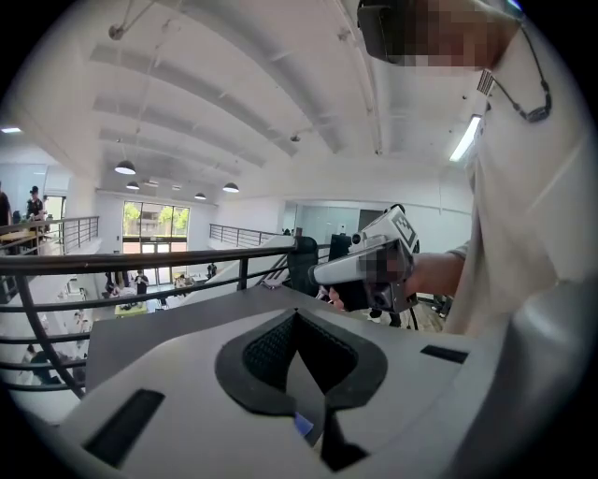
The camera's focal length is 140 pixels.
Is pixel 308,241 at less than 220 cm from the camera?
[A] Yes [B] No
[A] Yes

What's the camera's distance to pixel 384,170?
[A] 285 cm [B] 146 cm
[A] 285 cm

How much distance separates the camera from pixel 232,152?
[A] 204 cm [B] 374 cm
[B] 374 cm

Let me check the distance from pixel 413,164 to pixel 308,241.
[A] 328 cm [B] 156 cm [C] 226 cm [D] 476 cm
[A] 328 cm

